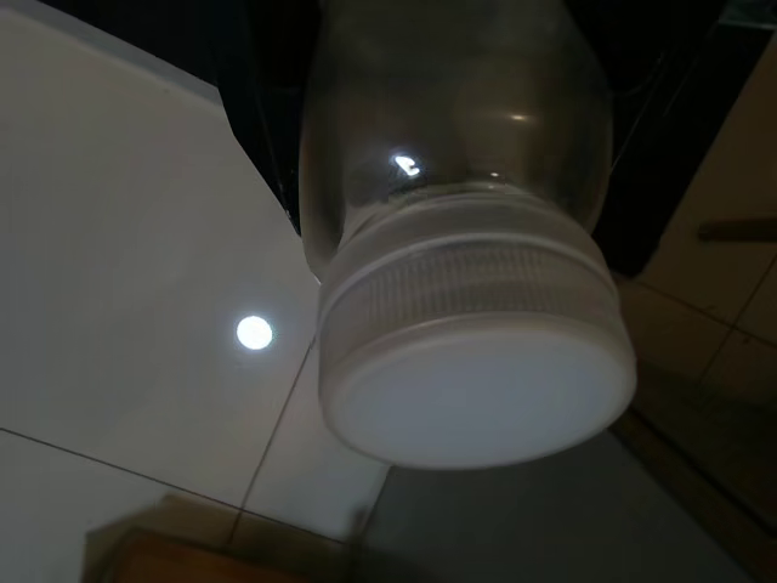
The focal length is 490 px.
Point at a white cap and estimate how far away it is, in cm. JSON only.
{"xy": [476, 349], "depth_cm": 5.9}
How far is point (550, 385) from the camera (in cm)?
6.6
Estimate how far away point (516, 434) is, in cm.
7.5
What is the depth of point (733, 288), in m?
0.933
